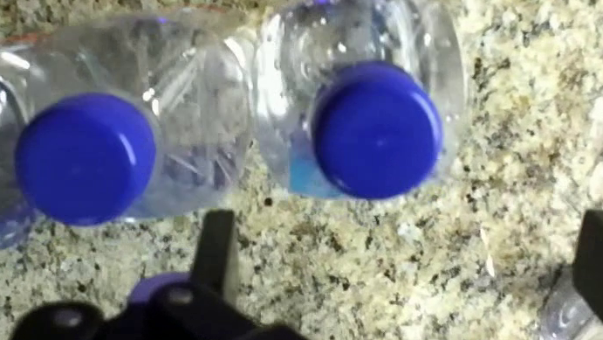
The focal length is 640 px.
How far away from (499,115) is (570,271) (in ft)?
0.320

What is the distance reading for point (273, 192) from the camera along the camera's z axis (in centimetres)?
33.7

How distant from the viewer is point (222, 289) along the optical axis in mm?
127

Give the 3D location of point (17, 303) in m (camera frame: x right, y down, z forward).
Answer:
(-0.158, 0.075, 0.355)

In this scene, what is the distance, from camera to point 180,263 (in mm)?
348

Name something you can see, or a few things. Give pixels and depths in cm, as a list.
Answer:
- counter (558, 33): 31.4 cm

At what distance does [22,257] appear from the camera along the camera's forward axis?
0.347 m

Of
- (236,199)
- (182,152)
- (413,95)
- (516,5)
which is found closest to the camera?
(413,95)

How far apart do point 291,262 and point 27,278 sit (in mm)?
146

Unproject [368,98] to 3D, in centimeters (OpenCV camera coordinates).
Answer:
(1.5, -1.6, 14.1)

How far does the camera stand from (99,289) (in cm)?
35.3

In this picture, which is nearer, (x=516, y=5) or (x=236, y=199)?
(x=516, y=5)

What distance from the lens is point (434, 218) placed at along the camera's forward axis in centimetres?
34.1

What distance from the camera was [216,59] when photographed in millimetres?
190

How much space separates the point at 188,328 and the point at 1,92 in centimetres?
12.2

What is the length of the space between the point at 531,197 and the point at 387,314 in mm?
100

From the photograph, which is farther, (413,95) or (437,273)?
(437,273)

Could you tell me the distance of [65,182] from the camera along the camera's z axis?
14.4 centimetres
